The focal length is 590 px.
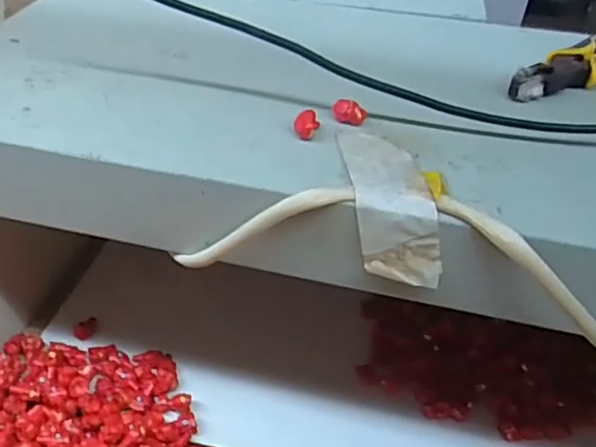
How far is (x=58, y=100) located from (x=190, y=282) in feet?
0.92

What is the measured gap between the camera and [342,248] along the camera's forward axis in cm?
32.9

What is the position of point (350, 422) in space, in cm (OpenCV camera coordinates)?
(4.5, 17.8, 54.1)

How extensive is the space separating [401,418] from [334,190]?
11.52 inches

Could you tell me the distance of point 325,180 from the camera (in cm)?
32.4

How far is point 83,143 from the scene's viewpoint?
13.06 inches

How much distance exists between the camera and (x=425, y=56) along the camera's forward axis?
0.55 meters

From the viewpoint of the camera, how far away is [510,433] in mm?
520

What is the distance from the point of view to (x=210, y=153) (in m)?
0.34

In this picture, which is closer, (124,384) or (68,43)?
(68,43)

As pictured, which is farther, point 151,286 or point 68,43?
point 151,286

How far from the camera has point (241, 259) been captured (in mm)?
346

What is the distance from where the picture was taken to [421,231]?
0.31 metres

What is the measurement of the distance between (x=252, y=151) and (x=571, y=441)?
0.38 m

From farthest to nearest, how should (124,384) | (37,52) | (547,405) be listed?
1. (547,405)
2. (124,384)
3. (37,52)

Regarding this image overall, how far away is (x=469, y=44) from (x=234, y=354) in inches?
14.31

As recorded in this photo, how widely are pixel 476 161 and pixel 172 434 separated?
1.016ft

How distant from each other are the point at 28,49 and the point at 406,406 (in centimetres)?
42.9

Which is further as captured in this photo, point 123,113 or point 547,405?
point 547,405

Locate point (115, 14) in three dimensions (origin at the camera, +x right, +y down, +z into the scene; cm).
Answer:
(-14.8, -17.0, 46.2)

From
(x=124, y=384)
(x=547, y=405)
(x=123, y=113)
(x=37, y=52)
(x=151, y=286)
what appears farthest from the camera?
(x=151, y=286)

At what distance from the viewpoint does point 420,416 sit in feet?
1.72

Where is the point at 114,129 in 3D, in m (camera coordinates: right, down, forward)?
(-0.112, -0.058, 0.349)
